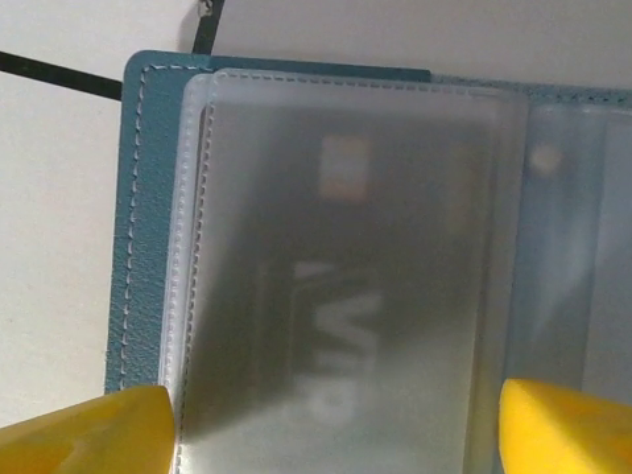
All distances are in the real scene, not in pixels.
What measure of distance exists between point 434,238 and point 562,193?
26 millimetres

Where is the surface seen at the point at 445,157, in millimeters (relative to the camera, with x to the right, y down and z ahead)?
(24, -14, 94)

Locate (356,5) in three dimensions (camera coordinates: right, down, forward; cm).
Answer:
(0.8, -4.6, 10.3)

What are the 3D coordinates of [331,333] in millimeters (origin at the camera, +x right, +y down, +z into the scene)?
(3, 17, 96)

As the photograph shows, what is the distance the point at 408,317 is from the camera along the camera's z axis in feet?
0.314

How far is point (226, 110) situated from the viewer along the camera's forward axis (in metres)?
0.094

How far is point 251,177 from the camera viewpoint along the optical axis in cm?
9.5

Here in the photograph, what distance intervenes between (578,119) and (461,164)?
24 millimetres

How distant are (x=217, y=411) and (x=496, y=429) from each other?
0.169 ft

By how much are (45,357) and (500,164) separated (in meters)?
0.098

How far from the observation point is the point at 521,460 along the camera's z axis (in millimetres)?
84

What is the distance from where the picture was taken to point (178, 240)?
0.322 feet

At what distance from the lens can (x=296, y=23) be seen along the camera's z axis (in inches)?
4.08

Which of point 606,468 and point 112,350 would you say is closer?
point 606,468

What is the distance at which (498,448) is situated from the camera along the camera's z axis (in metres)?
0.097

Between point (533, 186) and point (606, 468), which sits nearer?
point (606, 468)

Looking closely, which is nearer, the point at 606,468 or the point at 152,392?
the point at 606,468

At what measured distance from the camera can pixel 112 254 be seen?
0.350 feet

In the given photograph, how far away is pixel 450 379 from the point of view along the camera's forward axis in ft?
0.315

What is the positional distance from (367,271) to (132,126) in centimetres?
5.3
